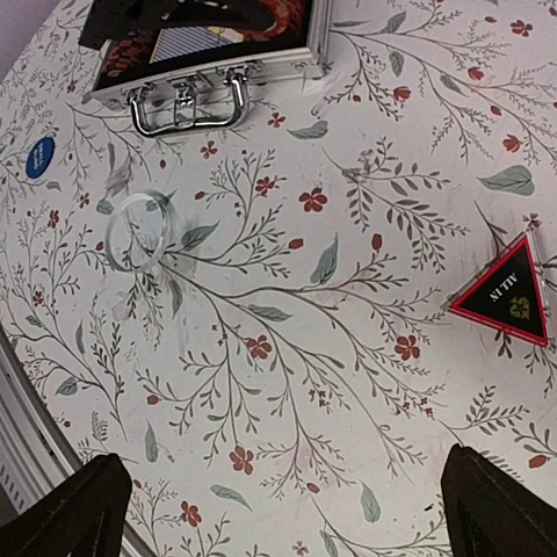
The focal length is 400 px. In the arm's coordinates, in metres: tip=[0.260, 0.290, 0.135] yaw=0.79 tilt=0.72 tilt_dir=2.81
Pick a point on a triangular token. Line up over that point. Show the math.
Triangular token: pixel (501, 298)
Going straight down, the gripper lands at: (365, 409)
Error right in the image ≈ 0.079 m
Error up in the image ≈ 0.055 m
Image right, in the arm's axes = (cos(yaw), sin(yaw)) = (cos(0.79), sin(0.79)) = (0.704, 0.710)
Image up, in the arm's axes = (-sin(yaw), cos(yaw)) = (-0.710, 0.704)
Move = error right · image right + error up · image up = 0.079 · (0.704, 0.710) + 0.055 · (-0.710, 0.704) = (0.017, 0.095) m
Goal = tip + move = (0.260, 0.290) + (0.017, 0.095) = (0.277, 0.385) m
Length of the move = √(0.017² + 0.095²) = 0.097 m
Already lined up (within 0.02 m)? 0.097 ≥ 0.02, so no
